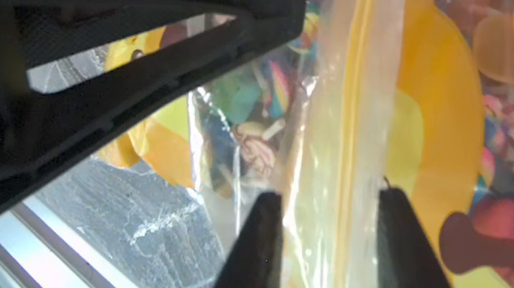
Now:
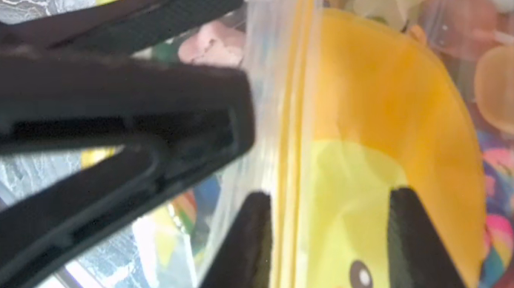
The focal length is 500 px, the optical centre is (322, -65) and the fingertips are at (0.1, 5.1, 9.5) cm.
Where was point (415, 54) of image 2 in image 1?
[433, 14]
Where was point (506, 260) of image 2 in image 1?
[488, 185]
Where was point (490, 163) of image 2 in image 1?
[485, 106]
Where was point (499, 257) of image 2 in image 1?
[484, 182]
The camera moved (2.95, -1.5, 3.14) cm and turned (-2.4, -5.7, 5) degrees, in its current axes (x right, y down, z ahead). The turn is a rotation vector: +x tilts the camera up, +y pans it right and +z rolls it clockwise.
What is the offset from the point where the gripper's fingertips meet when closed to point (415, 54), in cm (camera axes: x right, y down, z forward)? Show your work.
In image 1: (433, 14)
Lens distortion: small
Without the rotation = (433, 14) rotated by (2.4, 5.7, -5) degrees = (492, -18)
Parallax in x = 492 − 415 = 77 px
Pixels from centre = 492 − 322 = 170 px
Depth = (focal length × move right − pixels from centre × move ahead) / parallax = (500 × 2.95 − 170 × 3.14) / 77 = (1475 − 533.8) / 77 = 941.2 / 77 = 12.2 cm
Right of the camera ≈ 2.3 cm
Down from the camera ≈ 2.7 cm
Offset = (right, down, depth) − fingertips = (2.3, 2.7, 12.2) − (0.1, 5.1, 9.5) = (2.2, -2.4, 2.7) cm
Between the fingers? no
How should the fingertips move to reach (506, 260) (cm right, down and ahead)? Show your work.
In image 1: (488, 185)
Lens distortion: small
Without the rotation = (488, 185) rotated by (2.4, 5.7, -5) degrees = (562, 151)
Parallax in y = 151 − 260 = -109 px
Pixels from centre = 151 − (-65) = 216 px
Depth = (focal length × move down − pixels from centre × move ahead) / parallax = (500 × (-1.5) − 216 × 3.14) / (-109) = (-750 − 678.24) / (-109) = -1428.24 / (-109) = 13.1 cm
Right of the camera ≈ 4.8 cm
Down from the camera ≈ 8.0 cm
Offset = (right, down, depth) − fingertips = (4.8, 8.0, 13.1) − (0.1, 5.1, 9.5) = (4.7, 2.9, 3.6) cm
Between the fingers? no
